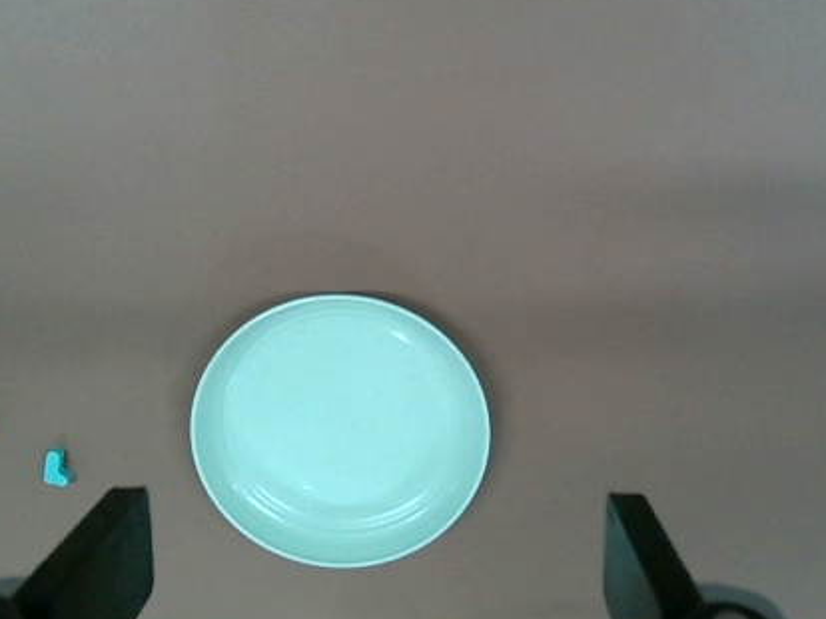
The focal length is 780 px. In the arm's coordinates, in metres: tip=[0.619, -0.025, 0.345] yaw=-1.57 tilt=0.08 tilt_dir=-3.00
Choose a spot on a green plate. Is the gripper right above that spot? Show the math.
Green plate: pixel (340, 432)
Spot straight below the gripper: (407, 217)
Error right in the picture ≈ -0.050 m
Error up in the picture ≈ -0.149 m
Picture right, in the arm's axes = (cos(yaw), sin(yaw)) = (cos(-1.57), sin(-1.57)) = (0.001, -1.000)
Picture up, in the arm's axes = (-sin(yaw), cos(yaw)) = (1.000, 0.001)
Move = error right * picture right + error up * picture up = -0.050 * (0.001, -1.000) + (-0.149) * (1.000, 0.001) = (-0.149, 0.050) m
Goal = tip + move = (0.619, -0.025) + (-0.149, 0.050) = (0.470, 0.025) m
Length of the move = sqrt((-0.149)^2 + 0.050^2) = 0.157 m
Lined up (within 0.02 m)? 0.157 >= 0.02, so no
